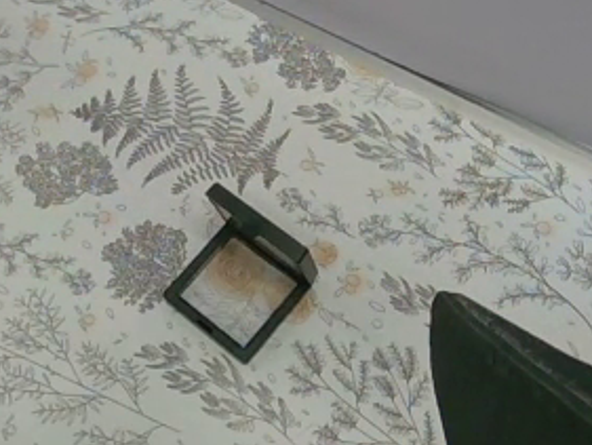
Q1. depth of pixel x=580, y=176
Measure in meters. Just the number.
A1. 0.562

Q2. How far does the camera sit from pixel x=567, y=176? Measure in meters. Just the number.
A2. 0.562

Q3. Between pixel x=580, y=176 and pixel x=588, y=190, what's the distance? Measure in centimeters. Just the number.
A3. 1.1

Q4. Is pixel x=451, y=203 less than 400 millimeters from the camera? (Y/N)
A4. N.

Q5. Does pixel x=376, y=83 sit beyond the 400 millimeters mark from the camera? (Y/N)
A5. Y.

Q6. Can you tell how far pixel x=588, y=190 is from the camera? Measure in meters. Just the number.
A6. 0.557

